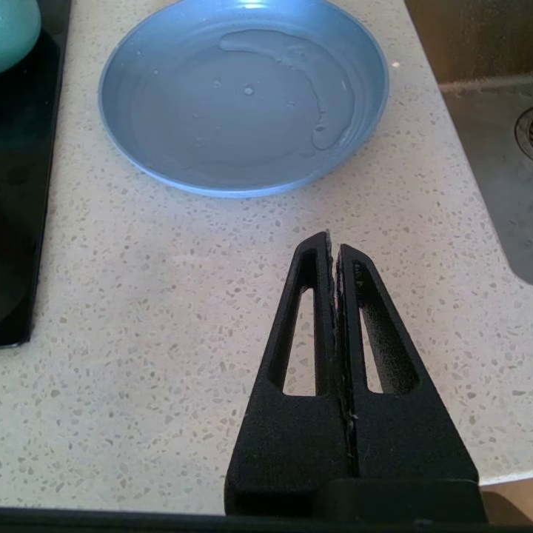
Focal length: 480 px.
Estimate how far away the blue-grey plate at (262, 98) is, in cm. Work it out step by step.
True size: about 20.1 cm
Edge pixels: (99, 98), (386, 98)
Size in the image = 386 - 99 = 287 px
Distance from the camera = focal length * true size / size in the image = 480 * 20.1 / 287 = 33.6 cm
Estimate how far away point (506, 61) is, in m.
0.645
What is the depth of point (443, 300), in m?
0.291
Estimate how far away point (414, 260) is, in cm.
30.3
